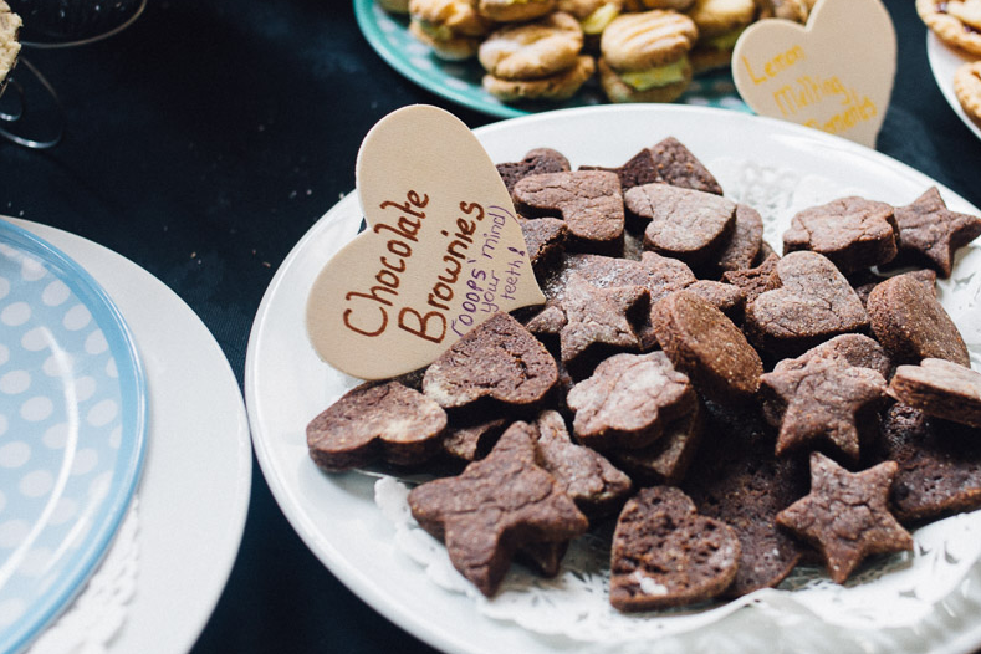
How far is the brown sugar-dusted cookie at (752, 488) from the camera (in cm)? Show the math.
Edge pixels: (754, 408), (739, 596)
Physical size: about 7.5 cm
Size in pixels = sqrt((754 - 739)^2 + (596 - 408)^2) = 189 px
Focal length: about 1470 px
Depth = focal length * physical size / size in pixels = 1470 * 7.5 / 189 = 58.3 cm
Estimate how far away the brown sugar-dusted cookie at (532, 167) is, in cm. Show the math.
Edge pixels: (503, 180), (564, 155)
Physical size: about 3.1 cm
Size in pixels = sqrt((564 - 503)^2 + (180 - 155)^2) = 66 px
Depth = focal length * physical size / size in pixels = 1470 * 3.1 / 66 = 69.0 cm
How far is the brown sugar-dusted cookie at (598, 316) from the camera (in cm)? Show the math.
Edge pixels: (561, 300), (648, 300)
Physical size: about 3.7 cm
Size in pixels = 648 - 561 = 87 px
Depth = focal length * physical size / size in pixels = 1470 * 3.7 / 87 = 62.5 cm
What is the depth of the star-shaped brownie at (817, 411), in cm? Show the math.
Edge pixels: (763, 386), (887, 386)
Physical size: about 4.9 cm
Size in pixels = 887 - 763 = 124 px
Depth = focal length * physical size / size in pixels = 1470 * 4.9 / 124 = 58.1 cm
